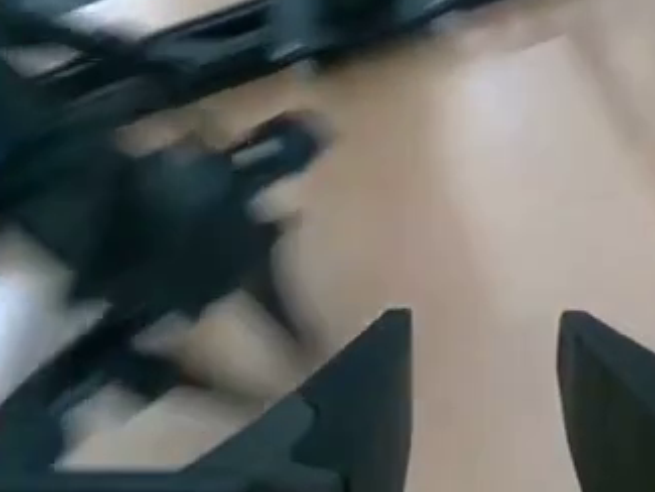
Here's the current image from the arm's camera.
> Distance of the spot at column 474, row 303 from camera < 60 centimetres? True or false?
True.
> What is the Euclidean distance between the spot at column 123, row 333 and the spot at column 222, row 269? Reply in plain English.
I'd say 4.7 centimetres.
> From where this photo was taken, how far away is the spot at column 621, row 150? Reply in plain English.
It's roughly 35.6 centimetres from the lens.
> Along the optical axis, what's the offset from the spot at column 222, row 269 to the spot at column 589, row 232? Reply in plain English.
by 8.8 centimetres
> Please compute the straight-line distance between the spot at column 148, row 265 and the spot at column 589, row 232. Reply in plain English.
My estimate is 22.1 centimetres.
